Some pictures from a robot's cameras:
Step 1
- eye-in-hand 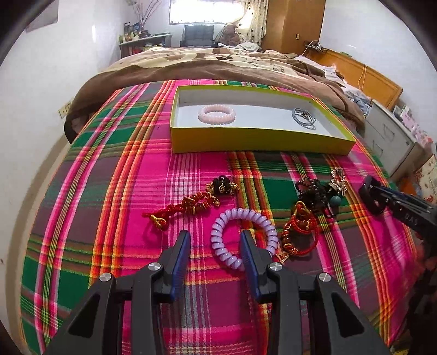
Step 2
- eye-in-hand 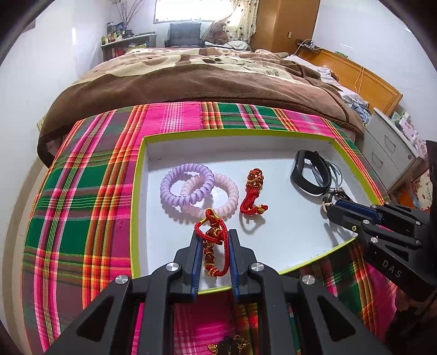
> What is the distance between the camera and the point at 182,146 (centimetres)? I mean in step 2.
18.0
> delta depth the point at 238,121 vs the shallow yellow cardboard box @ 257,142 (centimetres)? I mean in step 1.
4.9
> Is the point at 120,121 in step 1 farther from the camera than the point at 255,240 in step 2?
Yes
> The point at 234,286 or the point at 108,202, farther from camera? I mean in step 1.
point at 108,202
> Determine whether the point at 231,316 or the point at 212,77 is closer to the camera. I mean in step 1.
point at 231,316
